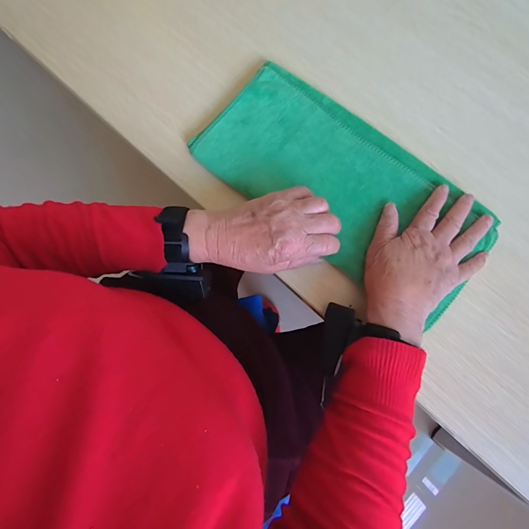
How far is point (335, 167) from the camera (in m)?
0.369
